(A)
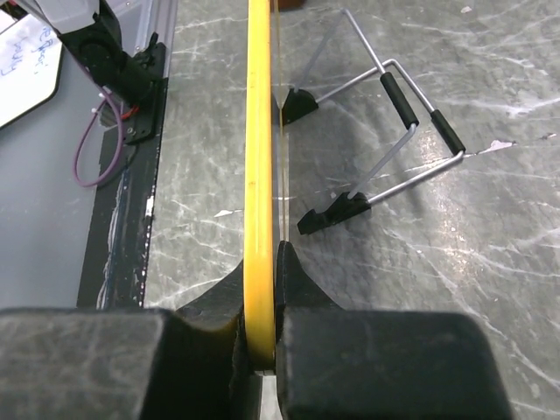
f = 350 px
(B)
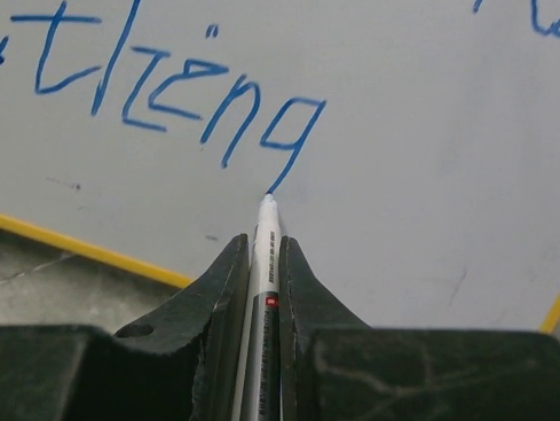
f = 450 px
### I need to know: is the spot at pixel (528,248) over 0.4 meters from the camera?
No

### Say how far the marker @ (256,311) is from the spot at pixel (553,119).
Roughly 0.16 meters.

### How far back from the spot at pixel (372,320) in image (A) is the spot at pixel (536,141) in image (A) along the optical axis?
Estimated 0.27 meters.

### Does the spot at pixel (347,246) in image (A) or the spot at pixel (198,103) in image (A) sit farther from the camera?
The spot at pixel (198,103) in image (A), I'd say.

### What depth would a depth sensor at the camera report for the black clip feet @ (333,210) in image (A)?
0.35 meters from the camera.

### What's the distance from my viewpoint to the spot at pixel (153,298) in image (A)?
I'd estimate 0.42 meters.

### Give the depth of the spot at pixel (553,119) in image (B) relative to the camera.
The camera is 0.20 meters from the spot at pixel (553,119) in image (B).

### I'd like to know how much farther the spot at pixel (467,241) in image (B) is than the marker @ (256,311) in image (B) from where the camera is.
About 0.09 meters.

